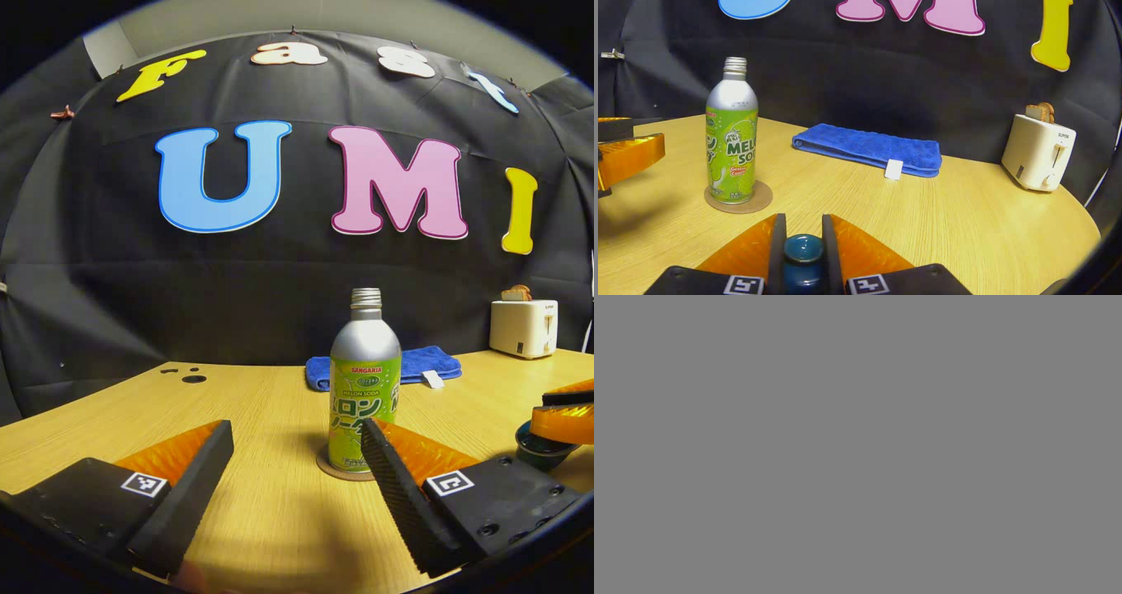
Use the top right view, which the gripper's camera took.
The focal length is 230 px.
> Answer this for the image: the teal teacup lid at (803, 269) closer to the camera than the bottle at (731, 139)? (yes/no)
yes
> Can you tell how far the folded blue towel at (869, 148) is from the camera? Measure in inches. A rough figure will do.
22 inches
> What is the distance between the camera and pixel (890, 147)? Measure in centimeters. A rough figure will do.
58 centimeters
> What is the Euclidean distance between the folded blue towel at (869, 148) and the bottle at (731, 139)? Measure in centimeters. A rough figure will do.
37 centimeters
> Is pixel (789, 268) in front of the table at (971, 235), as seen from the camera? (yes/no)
yes
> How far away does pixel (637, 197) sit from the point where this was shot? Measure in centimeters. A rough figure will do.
19 centimeters
